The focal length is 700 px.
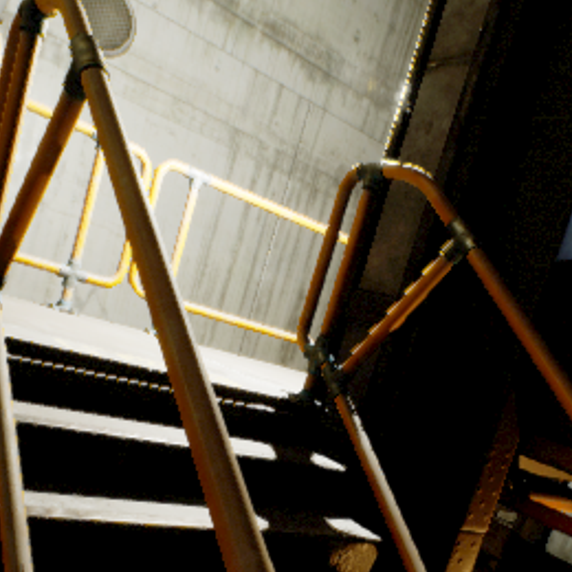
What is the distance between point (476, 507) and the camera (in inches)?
146

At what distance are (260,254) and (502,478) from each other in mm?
7562

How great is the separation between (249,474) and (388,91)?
9.70 meters

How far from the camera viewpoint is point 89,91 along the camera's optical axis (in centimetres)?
233

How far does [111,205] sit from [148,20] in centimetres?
226

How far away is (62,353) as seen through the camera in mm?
3242

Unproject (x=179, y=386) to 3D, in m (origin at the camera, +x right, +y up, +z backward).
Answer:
(-0.22, -0.21, -1.45)

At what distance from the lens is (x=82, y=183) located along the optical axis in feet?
31.2

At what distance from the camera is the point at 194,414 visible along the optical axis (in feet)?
4.53

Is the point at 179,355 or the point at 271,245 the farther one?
the point at 271,245

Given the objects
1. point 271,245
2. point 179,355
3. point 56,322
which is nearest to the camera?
point 179,355

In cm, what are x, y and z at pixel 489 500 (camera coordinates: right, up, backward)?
(115, -121, -377)

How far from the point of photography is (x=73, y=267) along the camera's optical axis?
17.9ft

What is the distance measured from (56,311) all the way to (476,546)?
133 inches

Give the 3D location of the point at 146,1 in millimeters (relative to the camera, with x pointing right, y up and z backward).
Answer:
(-1679, 3325, -9777)

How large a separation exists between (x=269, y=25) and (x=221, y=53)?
0.87 metres

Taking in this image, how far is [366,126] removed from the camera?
11.9 metres

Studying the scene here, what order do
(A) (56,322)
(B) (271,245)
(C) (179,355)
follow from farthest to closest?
(B) (271,245) > (A) (56,322) > (C) (179,355)

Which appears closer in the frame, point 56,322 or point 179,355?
point 179,355

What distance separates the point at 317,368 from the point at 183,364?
2441 millimetres

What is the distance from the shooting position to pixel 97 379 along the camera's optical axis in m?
3.24

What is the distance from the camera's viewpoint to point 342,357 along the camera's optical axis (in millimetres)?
4398
